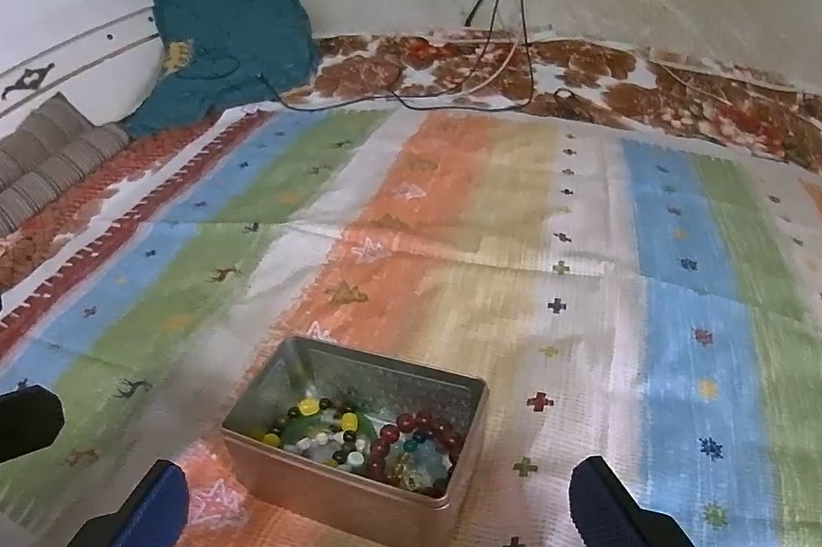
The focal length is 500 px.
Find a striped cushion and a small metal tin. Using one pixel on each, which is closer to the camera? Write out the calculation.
Striped cushion: pixel (94, 147), depth ≈ 78.9 cm
Small metal tin: pixel (377, 511), depth ≈ 25.7 cm
Depths: 25.7 < 78.9
Answer: small metal tin
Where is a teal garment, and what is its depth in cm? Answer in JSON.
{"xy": [242, 41], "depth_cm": 96.2}
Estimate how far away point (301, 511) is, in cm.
30.0
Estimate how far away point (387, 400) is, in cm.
33.8
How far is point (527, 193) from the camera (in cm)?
57.3
